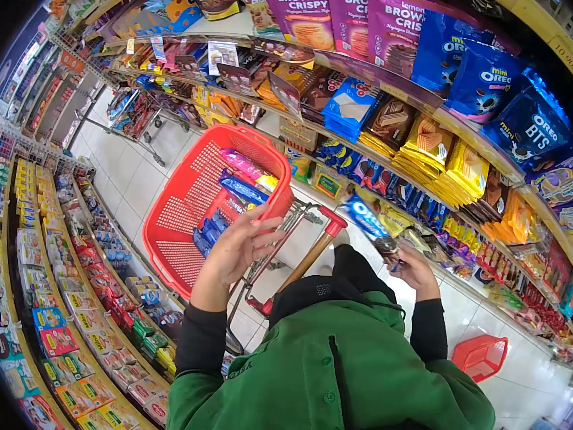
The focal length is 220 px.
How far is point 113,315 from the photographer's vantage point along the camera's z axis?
73.5 cm

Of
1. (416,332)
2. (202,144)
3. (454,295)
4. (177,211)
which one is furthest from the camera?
(454,295)

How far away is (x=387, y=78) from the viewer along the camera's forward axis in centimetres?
26.1

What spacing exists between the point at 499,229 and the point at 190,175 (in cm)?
79.3

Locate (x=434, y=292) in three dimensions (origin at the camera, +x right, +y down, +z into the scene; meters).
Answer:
(0.285, 0.151, 0.339)

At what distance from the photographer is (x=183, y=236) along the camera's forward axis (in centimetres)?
61.7

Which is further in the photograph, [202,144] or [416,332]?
[202,144]

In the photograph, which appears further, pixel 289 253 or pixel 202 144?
pixel 289 253

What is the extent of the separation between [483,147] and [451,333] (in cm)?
125.0

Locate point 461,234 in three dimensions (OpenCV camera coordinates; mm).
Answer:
(613, 67, 594)

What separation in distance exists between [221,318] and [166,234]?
375 mm

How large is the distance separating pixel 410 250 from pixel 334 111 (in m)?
0.336

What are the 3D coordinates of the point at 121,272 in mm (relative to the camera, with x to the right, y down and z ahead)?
(-1124, 378, 1146)

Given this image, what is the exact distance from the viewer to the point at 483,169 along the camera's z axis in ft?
0.958

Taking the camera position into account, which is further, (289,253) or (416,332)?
(289,253)

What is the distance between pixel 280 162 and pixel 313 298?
276 mm

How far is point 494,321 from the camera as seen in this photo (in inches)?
30.19

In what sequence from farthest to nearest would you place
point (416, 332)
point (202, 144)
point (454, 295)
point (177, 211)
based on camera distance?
point (454, 295) → point (177, 211) → point (202, 144) → point (416, 332)

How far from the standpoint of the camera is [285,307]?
0.382m

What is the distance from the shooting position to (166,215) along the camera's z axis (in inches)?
21.54

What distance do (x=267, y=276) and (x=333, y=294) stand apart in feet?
2.347

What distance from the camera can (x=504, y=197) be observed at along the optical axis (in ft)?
0.998

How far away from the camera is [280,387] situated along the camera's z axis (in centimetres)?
17.4
